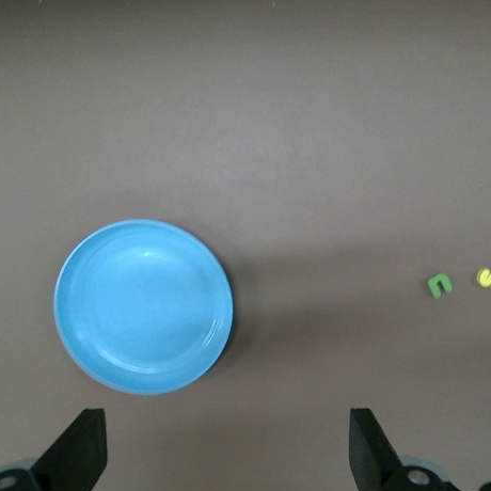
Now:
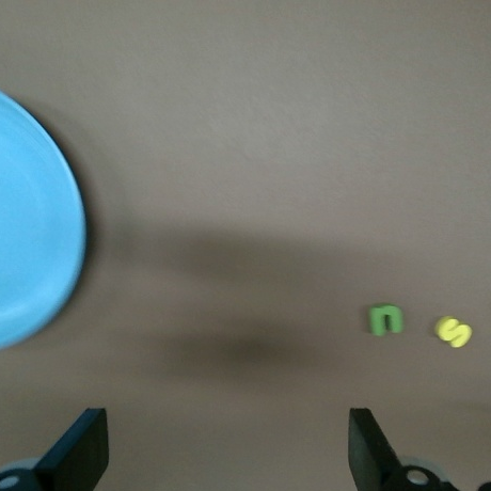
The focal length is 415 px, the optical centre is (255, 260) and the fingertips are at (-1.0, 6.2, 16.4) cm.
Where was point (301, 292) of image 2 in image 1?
[375, 283]
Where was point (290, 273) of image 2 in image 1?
[364, 272]
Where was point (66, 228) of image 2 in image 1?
[215, 279]
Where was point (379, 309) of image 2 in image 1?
[432, 279]
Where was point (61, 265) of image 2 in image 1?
[219, 303]
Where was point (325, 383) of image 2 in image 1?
[411, 343]
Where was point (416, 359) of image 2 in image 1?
[470, 305]
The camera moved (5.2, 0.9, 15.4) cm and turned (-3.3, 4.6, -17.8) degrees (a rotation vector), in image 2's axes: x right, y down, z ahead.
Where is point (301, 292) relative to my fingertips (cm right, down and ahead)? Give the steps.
Match in image 1: (375, 283)
Lens distortion: small
Without the rotation = (375, 283) rotated by (3.3, -4.6, 17.8) degrees = (331, 289)
Disparity in x = 331 - 301 = 30 px
Pixels from centre = 331 - 255 = 76 px
Depth = (focal length · move right - pixels from centre · move ahead) / disparity = (415 · 5.2 - 76 · 15.4) / 30 = (2158 - 1170.4) / 30 = 987.6 / 30 = 32.9 cm
Right of the camera = (x - centre x) · depth / focal length = (301 - 255) · 32.9 / 415 = 3.6 cm
Down from the camera = (y - centre y) · depth / focal length = (292 - 260) · 32.9 / 415 = 2.5 cm
From the fingertips = (right, down, depth) - fingertips = (3.6, 2.5, 32.9) - (-1.0, 6.2, 16.4) = (4.6, -3.7, 16.5) cm
Between the fingers? no
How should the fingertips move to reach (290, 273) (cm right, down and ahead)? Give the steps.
Match in image 1: (364, 272)
Lens distortion: small
Without the rotation = (364, 272) rotated by (3.3, -4.6, 17.8) degrees = (324, 276)
Disparity in x = 324 - 290 = 34 px
Pixels from centre = 324 - 255 = 69 px
Depth = (focal length · move right - pixels from centre · move ahead) / disparity = (415 · 5.2 - 69 · 15.4) / 34 = (2158 - 1062.6) / 34 = 1095.4 / 34 = 32.2 cm
Right of the camera = (x - centre x) · depth / focal length = (290 - 255) · 32.2 / 415 = 2.7 cm
Down from the camera = (y - centre y) · depth / focal length = (273 - 260) · 32.2 / 415 = 1.0 cm
From the fingertips = (right, down, depth) - fingertips = (2.7, 1.0, 32.2) - (-1.0, 6.2, 16.4) = (3.7, -5.2, 15.8) cm
Between the fingers? no
